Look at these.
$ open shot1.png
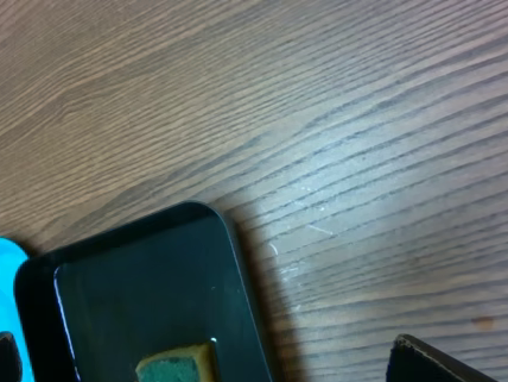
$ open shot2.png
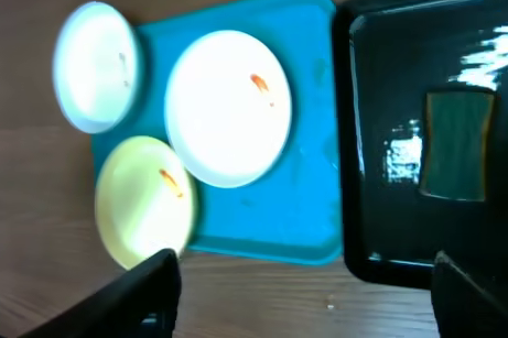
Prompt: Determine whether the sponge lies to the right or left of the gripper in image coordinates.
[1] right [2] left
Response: [1]

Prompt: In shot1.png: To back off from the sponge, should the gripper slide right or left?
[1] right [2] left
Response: [1]

